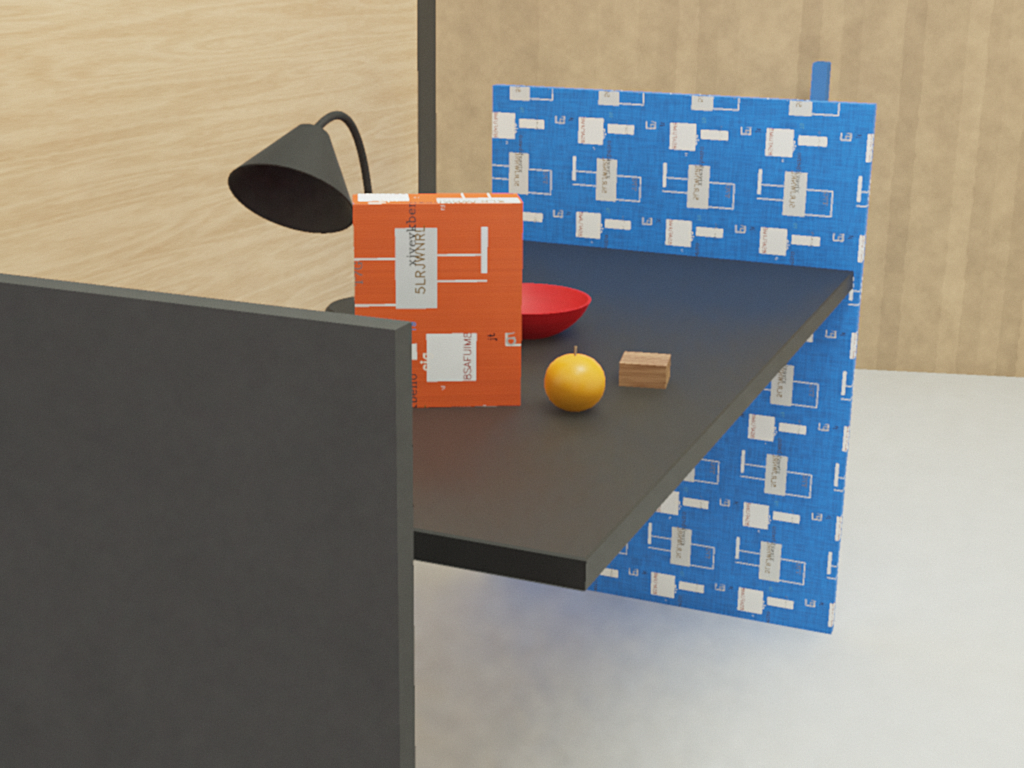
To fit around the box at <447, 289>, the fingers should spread seventeen centimetres.
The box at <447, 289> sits one hundred fifty-three centimetres from the camera.
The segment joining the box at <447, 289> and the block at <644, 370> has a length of twenty-five centimetres.
